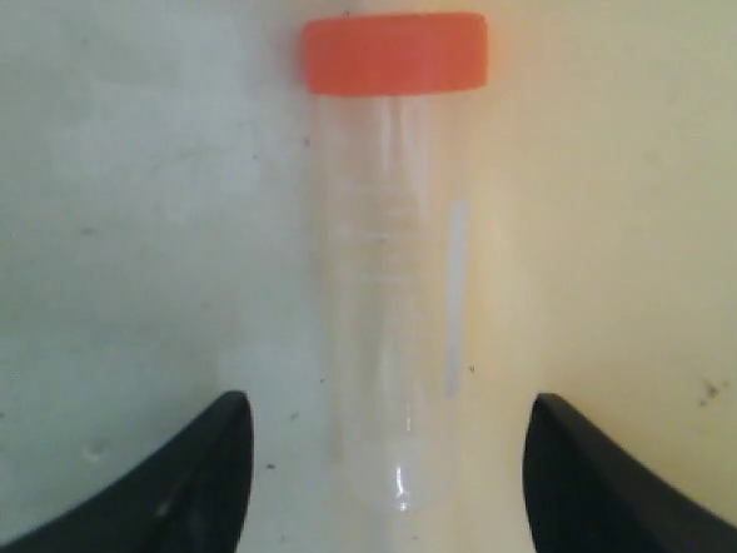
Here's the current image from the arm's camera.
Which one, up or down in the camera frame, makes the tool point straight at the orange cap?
It's up.

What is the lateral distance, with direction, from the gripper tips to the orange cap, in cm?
0.6 centimetres to the right or so.

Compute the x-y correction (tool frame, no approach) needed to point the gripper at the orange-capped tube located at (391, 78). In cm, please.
Translate 0.1 centimetres to the left and 6.7 centimetres up.

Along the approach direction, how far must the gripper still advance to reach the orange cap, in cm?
Estimated 0.9 centimetres.

